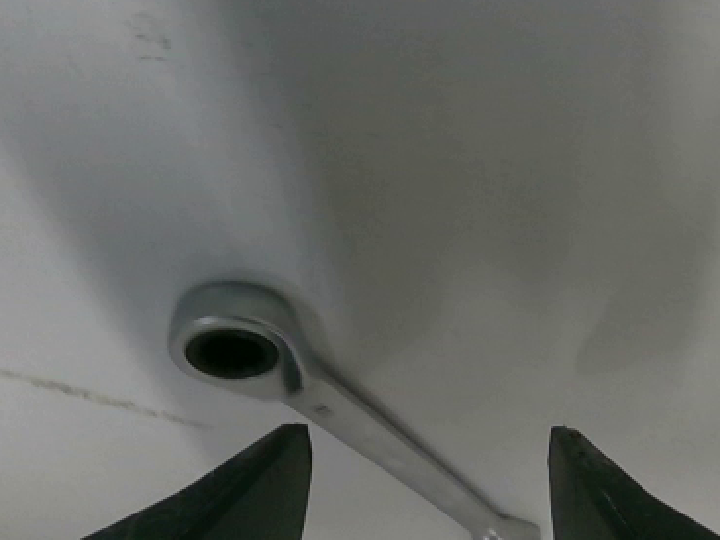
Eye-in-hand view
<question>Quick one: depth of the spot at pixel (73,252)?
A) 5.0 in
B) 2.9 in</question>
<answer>A</answer>
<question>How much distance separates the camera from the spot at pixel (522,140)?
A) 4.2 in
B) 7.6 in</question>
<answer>A</answer>
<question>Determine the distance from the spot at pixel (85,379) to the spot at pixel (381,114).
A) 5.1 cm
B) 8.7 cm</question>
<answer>B</answer>
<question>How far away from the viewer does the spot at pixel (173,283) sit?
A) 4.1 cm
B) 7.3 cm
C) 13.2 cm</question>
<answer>C</answer>
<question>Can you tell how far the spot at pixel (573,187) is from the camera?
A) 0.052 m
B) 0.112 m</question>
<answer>B</answer>
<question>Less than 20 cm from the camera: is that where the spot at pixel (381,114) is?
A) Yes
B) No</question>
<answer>A</answer>
